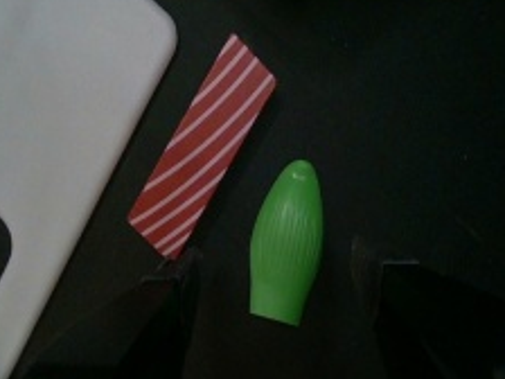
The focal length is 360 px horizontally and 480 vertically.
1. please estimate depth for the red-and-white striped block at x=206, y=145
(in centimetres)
16 centimetres
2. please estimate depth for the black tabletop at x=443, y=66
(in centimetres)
17 centimetres
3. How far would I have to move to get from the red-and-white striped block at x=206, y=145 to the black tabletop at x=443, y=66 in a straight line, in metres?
0.12 metres
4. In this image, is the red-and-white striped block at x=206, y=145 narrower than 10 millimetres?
no
